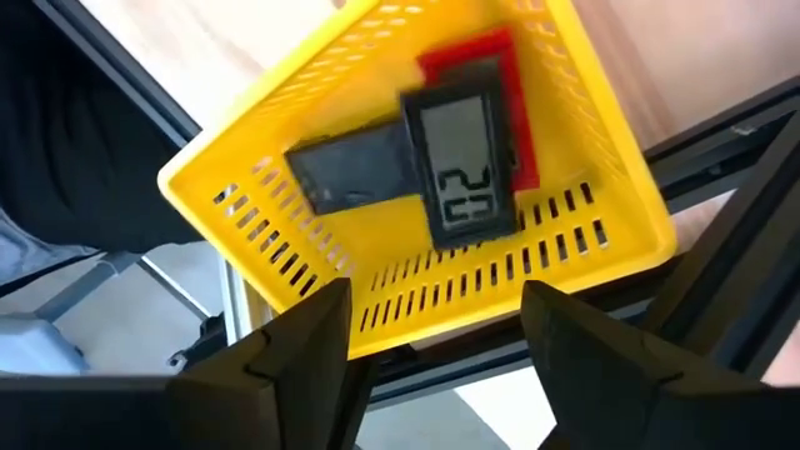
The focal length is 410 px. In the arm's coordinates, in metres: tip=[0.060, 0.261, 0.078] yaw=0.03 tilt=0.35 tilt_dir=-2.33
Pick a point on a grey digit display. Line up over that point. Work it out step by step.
Grey digit display: pixel (454, 120)
Where the gripper would land: (467, 192)
Error right in the image ≈ -0.007 m
Error up in the image ≈ 0.027 m
Image right, in the arm's axes = (cos(yaw), sin(yaw)) = (cos(0.03), sin(0.03)) = (1.000, 0.030)
Image up, in the arm's axes = (-sin(yaw), cos(yaw)) = (-0.030, 1.000)
Move = error right × image right + error up × image up = -0.007 × (1.000, 0.030) + 0.027 × (-0.030, 1.000) = (-0.008, 0.027) m
Goal = tip + move = (0.060, 0.261) + (-0.008, 0.027) = (0.052, 0.288) m
Length of the move = √((-0.008)² + 0.027²) = 0.028 m
Already lined up (within 0.02 m)? 0.028 ≥ 0.02, so no
